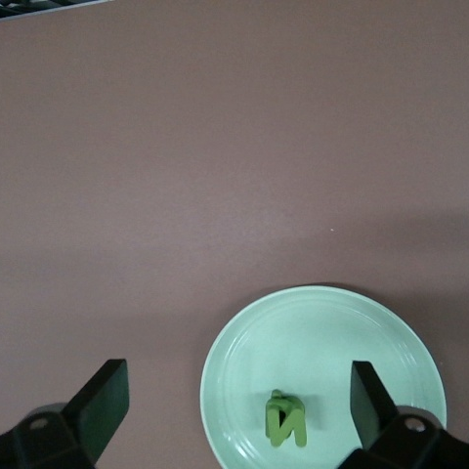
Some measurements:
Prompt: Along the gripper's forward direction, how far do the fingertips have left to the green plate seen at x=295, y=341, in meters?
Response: 0.167 meters

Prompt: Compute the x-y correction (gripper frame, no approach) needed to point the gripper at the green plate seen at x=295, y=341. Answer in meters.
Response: 0.039 meters to the right, 0.043 meters down

